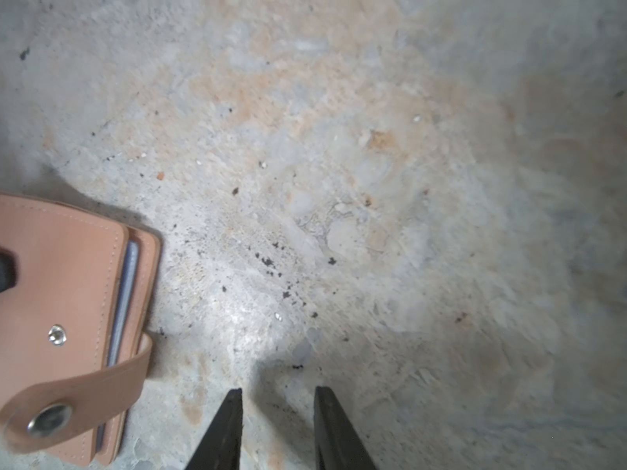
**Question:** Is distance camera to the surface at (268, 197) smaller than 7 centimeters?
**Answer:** nope

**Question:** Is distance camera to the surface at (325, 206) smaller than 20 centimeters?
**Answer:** yep

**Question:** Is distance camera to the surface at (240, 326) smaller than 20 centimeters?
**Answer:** yep

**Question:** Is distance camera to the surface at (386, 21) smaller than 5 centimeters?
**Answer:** nope

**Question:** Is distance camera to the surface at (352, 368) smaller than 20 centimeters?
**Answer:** yep

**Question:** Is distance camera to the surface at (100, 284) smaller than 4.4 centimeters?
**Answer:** nope

